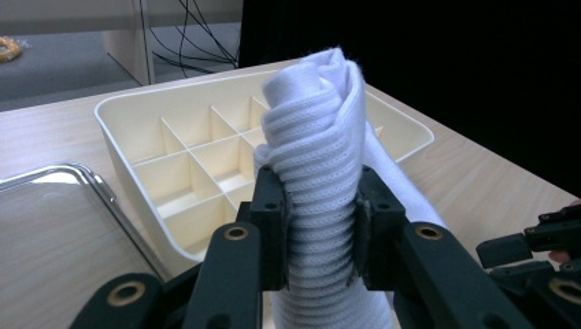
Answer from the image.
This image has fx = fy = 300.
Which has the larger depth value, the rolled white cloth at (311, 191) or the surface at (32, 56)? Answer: Farther: the surface at (32, 56)
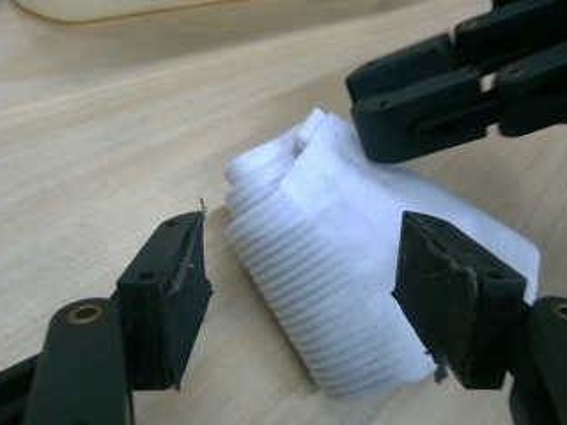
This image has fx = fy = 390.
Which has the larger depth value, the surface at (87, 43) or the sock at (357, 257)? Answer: Farther: the surface at (87, 43)
